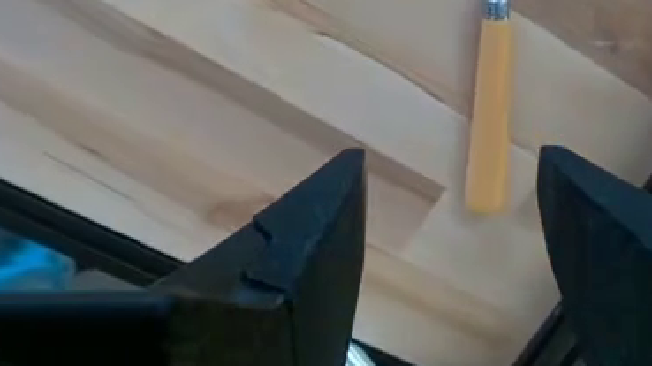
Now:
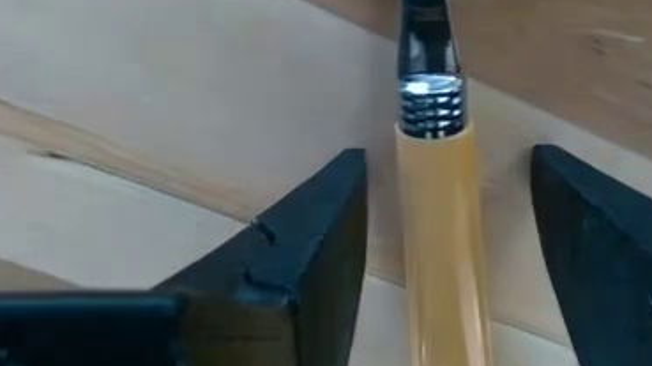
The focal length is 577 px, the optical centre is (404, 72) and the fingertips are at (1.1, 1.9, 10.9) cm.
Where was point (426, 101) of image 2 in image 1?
[493, 6]
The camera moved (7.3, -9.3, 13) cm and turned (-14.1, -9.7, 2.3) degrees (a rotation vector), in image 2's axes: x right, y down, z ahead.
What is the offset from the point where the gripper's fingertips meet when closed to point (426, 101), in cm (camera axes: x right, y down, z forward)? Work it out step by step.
Same point in image 1: (493, 6)
Lens distortion: small
With the camera's turn undone = (493, 6) rotated by (14.1, 9.7, -2.3) degrees = (600, -158)
Parallax in y = -158 - 101 = -259 px
Pixels from centre = -158 - 72 = -230 px
Depth = (focal length * move down - pixels from centre * move ahead) / parallax = (577 * (-9.3) - (-230) * 13) / (-259) = (-5366.1 - (-2990)) / (-259) = -2376.1 / (-259) = 9.2 cm
Right of the camera = (x - centre x) * depth / focal length = (426 - 404) * 9.2 / 577 = 0.4 cm
Down from the camera = (y - centre y) * depth / focal length = (101 - 72) * 9.2 / 577 = 0.5 cm
Offset = (right, down, depth) - fingertips = (0.4, 0.5, 9.2) - (1.1, 1.9, 10.9) = (-0.7, -1.4, -1.7) cm
Between the fingers? no
